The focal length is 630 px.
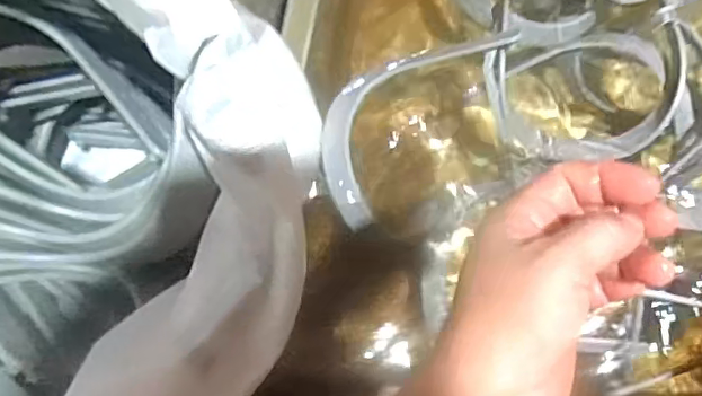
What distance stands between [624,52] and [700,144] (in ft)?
0.350

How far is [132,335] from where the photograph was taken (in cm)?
30.4

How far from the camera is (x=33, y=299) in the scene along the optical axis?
0.413m

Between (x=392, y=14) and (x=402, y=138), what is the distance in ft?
0.447

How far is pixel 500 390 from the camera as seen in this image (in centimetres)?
20.9

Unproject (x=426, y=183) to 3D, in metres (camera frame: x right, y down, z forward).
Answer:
(0.082, -0.013, 0.650)

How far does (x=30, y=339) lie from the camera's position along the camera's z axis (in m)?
0.390

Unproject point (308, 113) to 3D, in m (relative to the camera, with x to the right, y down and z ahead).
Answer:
(-0.021, -0.045, 0.365)

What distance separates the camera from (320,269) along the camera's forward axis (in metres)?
0.530

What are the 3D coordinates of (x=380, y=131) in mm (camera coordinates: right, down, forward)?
(34, -63, 642)

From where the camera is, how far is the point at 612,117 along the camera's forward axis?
2.034ft

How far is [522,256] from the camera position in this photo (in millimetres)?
218

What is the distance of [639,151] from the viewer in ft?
1.754

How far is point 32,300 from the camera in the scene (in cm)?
41.2
